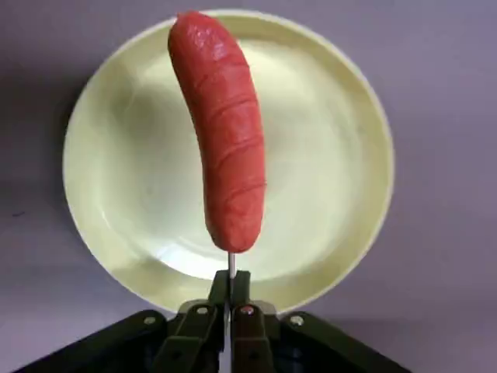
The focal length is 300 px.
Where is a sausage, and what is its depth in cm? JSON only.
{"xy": [210, 62], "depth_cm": 10.7}
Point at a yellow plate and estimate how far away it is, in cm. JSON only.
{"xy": [133, 175], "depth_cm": 17.9}
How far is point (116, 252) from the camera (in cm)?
18.7
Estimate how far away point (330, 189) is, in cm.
19.0
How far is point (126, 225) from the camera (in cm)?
18.8
